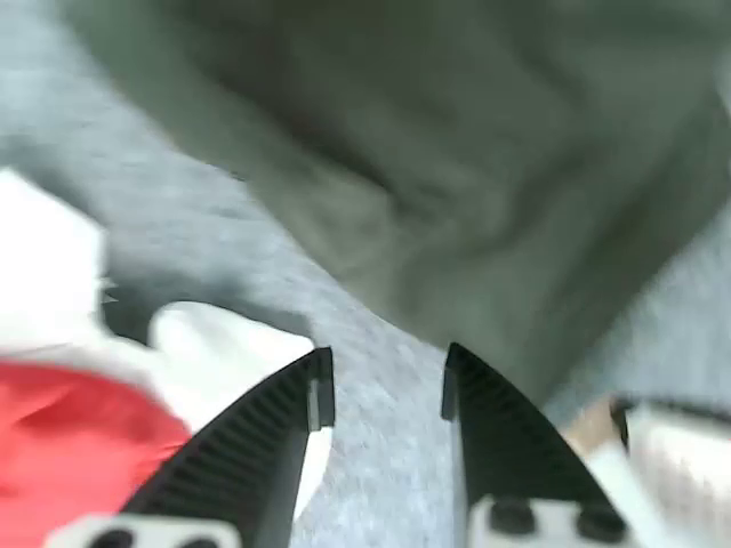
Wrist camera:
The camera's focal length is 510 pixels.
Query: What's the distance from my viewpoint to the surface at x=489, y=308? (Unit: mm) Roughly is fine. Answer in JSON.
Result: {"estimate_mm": 211}
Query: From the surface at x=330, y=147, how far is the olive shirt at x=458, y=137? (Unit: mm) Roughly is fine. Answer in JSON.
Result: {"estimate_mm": 46}
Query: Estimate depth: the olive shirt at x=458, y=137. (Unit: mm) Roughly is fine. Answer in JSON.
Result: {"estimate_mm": 184}
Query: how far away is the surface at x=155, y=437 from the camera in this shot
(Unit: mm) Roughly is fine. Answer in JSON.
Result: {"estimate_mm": 166}
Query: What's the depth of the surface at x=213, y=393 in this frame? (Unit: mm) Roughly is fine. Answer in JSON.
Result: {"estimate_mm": 171}
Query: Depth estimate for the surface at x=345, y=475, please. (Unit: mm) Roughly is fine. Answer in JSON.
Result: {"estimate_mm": 244}
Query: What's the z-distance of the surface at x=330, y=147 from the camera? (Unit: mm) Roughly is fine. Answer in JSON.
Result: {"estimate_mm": 186}
